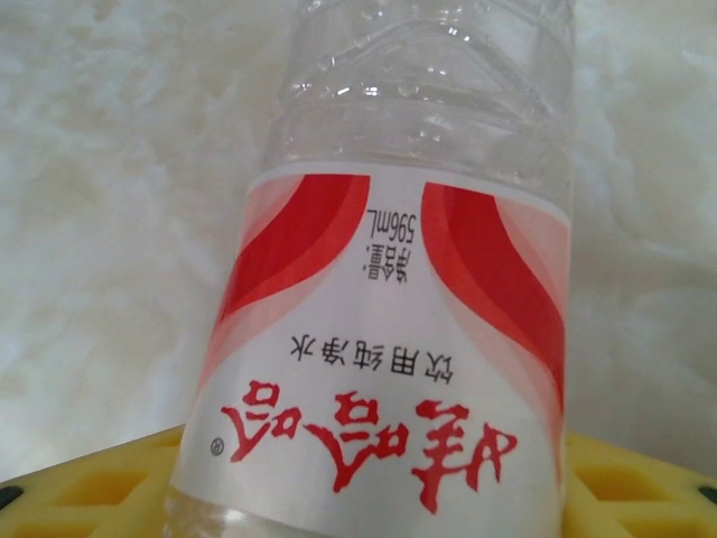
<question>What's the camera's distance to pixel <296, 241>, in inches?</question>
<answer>2.4 inches</answer>
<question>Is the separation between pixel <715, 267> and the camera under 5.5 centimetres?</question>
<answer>No</answer>
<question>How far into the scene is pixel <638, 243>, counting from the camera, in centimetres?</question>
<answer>14.0 centimetres</answer>
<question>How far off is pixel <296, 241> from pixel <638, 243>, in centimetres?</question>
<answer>12.5 centimetres</answer>
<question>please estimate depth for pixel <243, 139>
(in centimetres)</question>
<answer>16.2 centimetres</answer>
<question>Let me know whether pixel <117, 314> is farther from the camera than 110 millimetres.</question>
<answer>Yes</answer>
